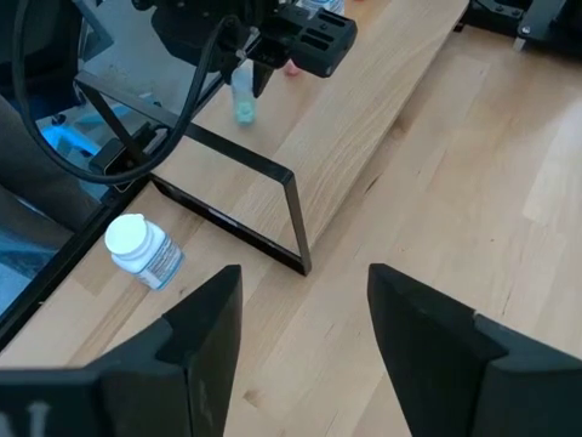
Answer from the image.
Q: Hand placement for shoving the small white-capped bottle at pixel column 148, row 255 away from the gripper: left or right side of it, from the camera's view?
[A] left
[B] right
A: [B] right
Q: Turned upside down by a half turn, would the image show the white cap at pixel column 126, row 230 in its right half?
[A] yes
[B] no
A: [A] yes
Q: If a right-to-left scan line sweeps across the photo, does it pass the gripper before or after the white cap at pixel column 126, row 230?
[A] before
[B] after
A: [A] before
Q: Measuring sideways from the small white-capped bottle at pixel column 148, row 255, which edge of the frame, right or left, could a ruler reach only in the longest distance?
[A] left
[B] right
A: [B] right
